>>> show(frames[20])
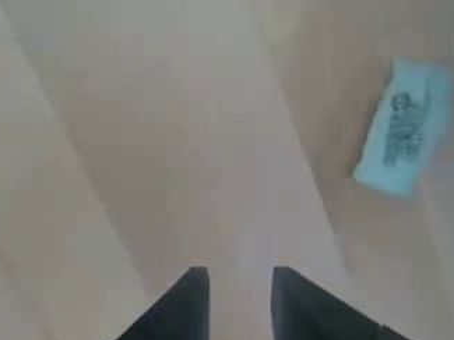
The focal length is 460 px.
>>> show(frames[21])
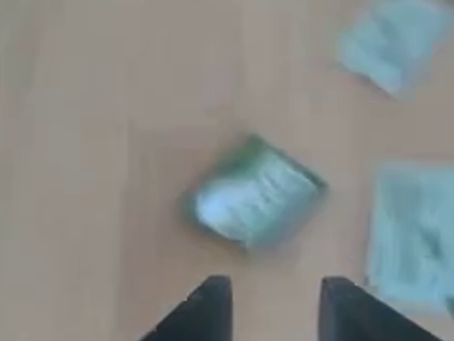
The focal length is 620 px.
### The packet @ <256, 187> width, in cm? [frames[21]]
Approx. 4.0 centimeters

